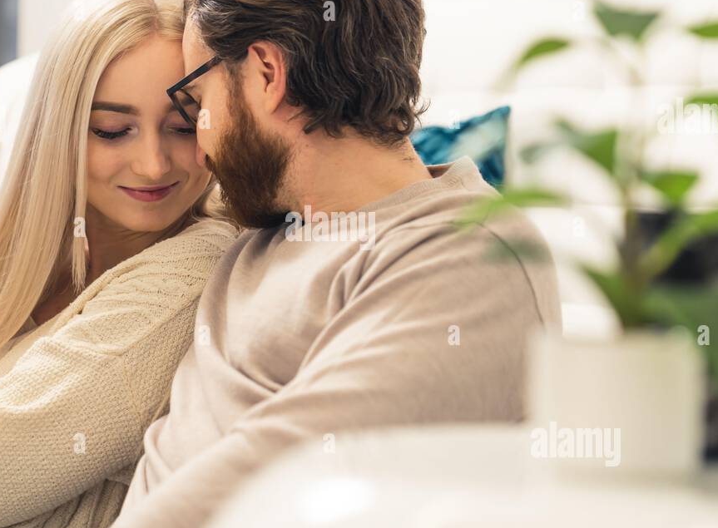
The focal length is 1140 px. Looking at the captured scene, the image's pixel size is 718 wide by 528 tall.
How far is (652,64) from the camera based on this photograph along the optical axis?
2.04 m

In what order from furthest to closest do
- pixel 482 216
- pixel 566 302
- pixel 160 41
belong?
1. pixel 566 302
2. pixel 160 41
3. pixel 482 216

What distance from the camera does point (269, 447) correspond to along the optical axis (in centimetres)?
91

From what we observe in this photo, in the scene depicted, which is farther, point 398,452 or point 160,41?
point 160,41

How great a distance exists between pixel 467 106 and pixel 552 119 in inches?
63.6

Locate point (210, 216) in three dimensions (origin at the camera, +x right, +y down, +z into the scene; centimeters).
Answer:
(-19, -6, 148)

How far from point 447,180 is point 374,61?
0.18 metres

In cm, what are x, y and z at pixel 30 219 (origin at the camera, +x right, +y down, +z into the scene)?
(-39, -5, 136)

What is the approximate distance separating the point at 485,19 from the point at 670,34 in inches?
16.7

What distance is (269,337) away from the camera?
114cm

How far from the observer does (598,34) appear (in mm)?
2250

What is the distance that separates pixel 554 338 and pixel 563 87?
5.33ft

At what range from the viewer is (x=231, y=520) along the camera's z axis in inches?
23.9

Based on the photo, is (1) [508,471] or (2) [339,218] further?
(2) [339,218]

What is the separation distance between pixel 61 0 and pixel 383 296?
3.09 m

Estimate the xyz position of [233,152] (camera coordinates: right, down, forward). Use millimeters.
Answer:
(-145, -128, 1313)

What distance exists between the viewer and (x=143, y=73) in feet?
4.34

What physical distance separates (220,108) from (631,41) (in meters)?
0.81

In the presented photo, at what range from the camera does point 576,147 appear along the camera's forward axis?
55 centimetres

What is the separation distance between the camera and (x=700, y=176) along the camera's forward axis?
556mm

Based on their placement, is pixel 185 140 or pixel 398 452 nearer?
pixel 398 452

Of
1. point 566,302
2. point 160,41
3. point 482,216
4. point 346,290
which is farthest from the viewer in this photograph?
point 566,302

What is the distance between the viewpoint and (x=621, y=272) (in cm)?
58
